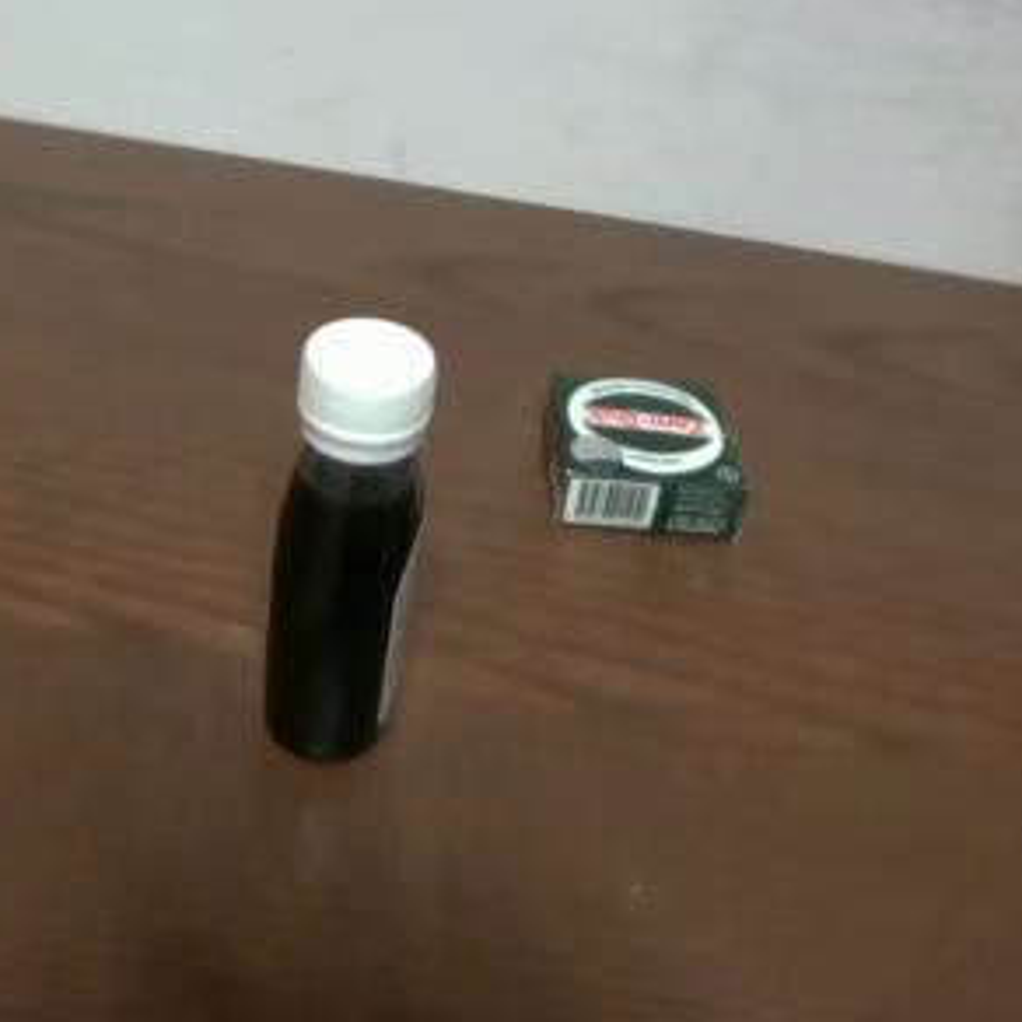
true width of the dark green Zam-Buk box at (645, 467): 6.5 centimetres
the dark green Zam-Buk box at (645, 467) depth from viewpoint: 38.1 centimetres
